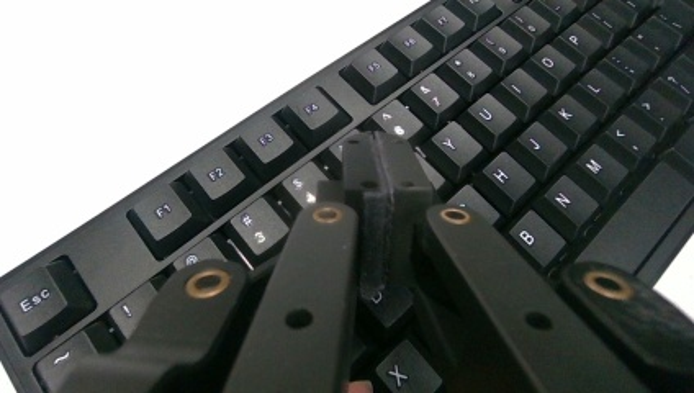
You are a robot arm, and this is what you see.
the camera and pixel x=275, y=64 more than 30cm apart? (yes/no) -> no
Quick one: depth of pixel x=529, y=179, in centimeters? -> ~11.5cm
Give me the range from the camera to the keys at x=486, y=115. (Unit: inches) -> ~4.8in
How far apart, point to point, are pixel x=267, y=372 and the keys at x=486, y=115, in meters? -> ~0.110m
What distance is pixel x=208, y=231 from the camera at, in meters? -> ~0.105m
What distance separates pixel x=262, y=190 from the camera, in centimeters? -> ~11.1cm
